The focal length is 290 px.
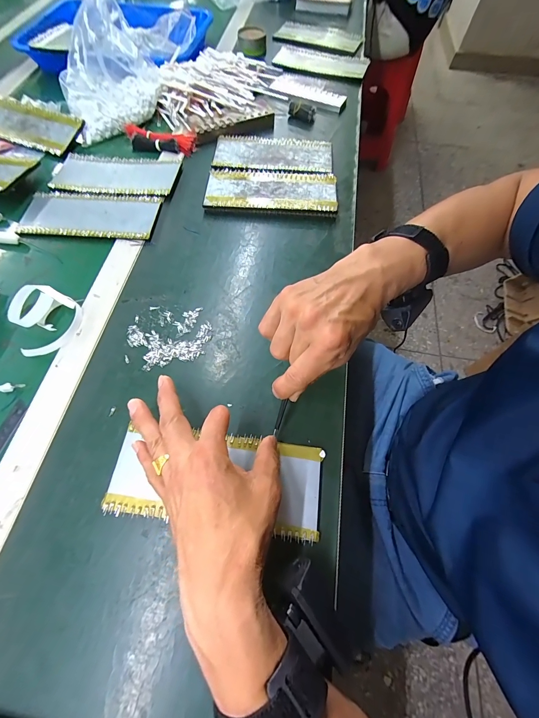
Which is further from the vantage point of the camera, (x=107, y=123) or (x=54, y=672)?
(x=107, y=123)

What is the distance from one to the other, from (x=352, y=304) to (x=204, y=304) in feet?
0.667

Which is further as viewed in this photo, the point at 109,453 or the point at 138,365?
the point at 138,365

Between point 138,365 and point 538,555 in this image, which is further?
point 138,365

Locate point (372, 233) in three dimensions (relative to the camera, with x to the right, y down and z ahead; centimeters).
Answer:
(53.1, -65.0, 149.7)

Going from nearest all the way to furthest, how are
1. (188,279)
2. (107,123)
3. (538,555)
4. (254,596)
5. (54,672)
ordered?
(254,596), (538,555), (54,672), (188,279), (107,123)

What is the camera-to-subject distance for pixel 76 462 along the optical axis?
0.964 feet

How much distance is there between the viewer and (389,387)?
1.682ft

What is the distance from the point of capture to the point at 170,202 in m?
0.450

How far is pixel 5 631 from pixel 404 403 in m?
0.522

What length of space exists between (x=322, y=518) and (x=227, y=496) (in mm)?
120

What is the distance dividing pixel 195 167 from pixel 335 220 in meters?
0.252

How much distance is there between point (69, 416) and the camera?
1.024 feet

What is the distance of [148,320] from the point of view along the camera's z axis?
361 millimetres

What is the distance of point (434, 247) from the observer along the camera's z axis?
0.912 ft

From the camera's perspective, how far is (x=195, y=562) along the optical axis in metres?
0.185

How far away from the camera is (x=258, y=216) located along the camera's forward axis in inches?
17.05

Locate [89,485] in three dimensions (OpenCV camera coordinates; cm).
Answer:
(-17.7, 12.5, 28.4)

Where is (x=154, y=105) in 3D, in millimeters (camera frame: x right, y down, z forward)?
(-211, -466, 531)

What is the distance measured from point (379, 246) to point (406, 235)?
31 mm

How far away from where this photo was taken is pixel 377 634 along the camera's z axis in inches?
15.14

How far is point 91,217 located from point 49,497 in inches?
14.73

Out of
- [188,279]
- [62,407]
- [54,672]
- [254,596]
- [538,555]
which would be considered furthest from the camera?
[188,279]
